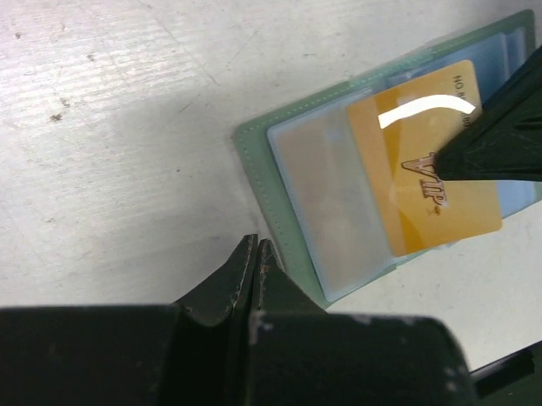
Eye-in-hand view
Query: Give the depth of the gold credit card located at column 419, row 186 relative to the camera. Tell me briefly.
Result: Approximately 16.3 centimeters.
Query: From where this photo was taken, how far away is point column 150, row 116? Tell me briefly.
Result: Somewhere near 13.6 centimeters.
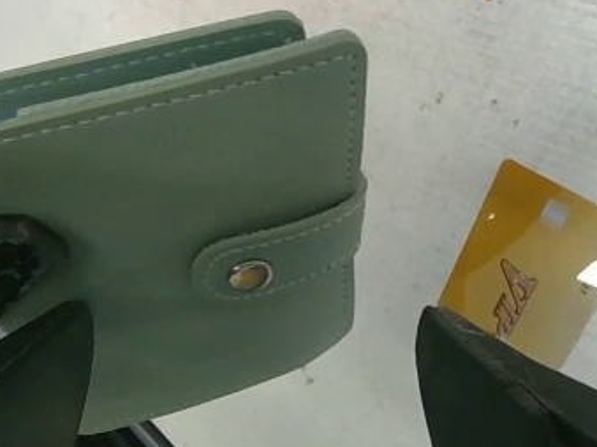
Query: Give the depth of the card holder located at column 185, row 213 relative to the camera. Tell me briefly.
Result: Approximately 13.3 centimeters.
Query: From where this photo was taken, how far away is point column 383, row 337? Tell me briefly.
Result: Somewhere near 31.0 centimeters.
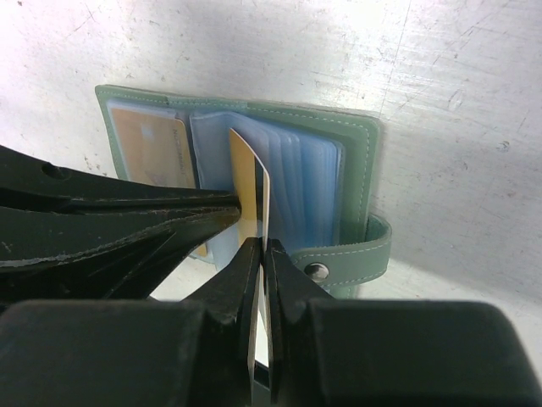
Query: Give the depth of the gold credit card located at column 248, row 175 relative to the camera. Tell me briefly.
Result: Approximately 15.3 centimeters.
Query: From where this photo was taken, how far away is point column 164, row 92? Tell me briefly.
Result: Somewhere near 16.8 centimeters.
